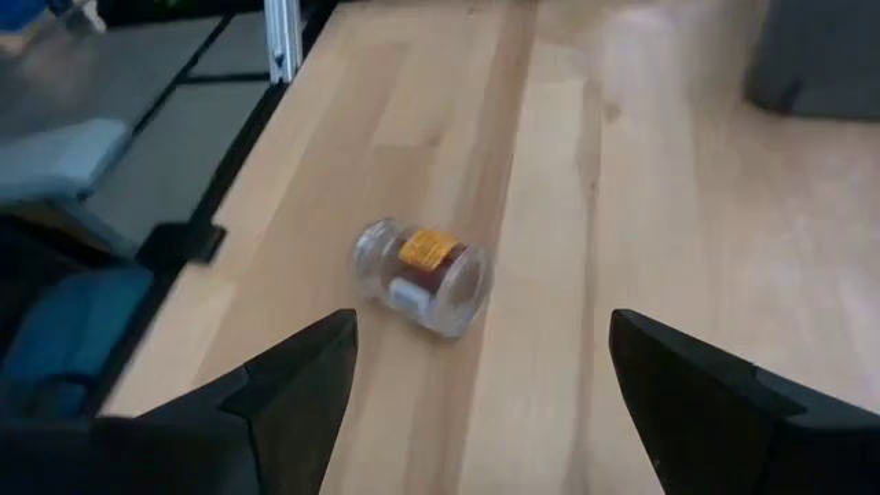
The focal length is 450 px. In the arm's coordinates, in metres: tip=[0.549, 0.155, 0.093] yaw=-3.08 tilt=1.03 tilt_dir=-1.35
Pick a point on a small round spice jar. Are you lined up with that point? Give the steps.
Small round spice jar: pixel (422, 272)
Where the gripper would land, going straight down: (526, 423)
Offset right in the image: about -0.031 m
Offset up in the image: about 0.051 m
Image right, in the arm's axes = (cos(yaw), sin(yaw)) = (cos(-3.08), sin(-3.08)) = (-0.998, -0.062)
Image up, in the arm's axes = (-sin(yaw), cos(yaw)) = (0.062, -0.998)
Move = offset right * image right + offset up * image up = -0.031 * (-0.998, -0.062) + 0.051 * (0.062, -0.998) = (0.034, -0.049) m
New position = tip + move = (0.549, 0.155) + (0.034, -0.049) = (0.583, 0.106) m
Length of the move = sqrt(0.034^2 + (-0.049)^2) = 0.060 m
Lined up (within 0.02 m)? 0.060 >= 0.02, so no
